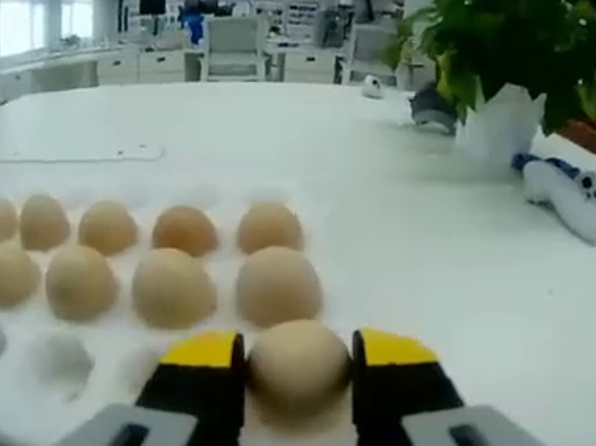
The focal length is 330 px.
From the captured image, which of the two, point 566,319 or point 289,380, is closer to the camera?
point 289,380

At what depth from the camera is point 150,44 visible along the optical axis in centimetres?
217.9

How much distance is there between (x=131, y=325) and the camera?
0.440 feet

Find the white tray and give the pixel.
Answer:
(27, 380)

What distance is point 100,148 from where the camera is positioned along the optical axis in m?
0.40

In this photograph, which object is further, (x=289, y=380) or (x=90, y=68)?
(x=90, y=68)

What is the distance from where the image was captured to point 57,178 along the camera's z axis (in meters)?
0.32

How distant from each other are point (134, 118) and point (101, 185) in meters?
0.28

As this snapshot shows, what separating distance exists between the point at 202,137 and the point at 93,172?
17.0 centimetres

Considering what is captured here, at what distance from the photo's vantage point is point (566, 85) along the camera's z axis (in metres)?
0.28

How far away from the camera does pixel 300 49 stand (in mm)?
2351

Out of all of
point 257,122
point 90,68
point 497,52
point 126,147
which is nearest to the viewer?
point 497,52

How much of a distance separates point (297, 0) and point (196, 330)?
21.907 ft

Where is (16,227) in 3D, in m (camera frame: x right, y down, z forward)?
(-0.197, 0.012, 0.171)

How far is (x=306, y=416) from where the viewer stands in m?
0.10

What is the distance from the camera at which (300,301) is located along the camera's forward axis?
14.6 centimetres

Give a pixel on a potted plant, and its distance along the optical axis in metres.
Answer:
(508, 57), 0.298 metres

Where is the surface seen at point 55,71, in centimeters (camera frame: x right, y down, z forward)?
(-239.6, -138.6, 234.7)

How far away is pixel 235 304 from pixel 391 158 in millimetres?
342
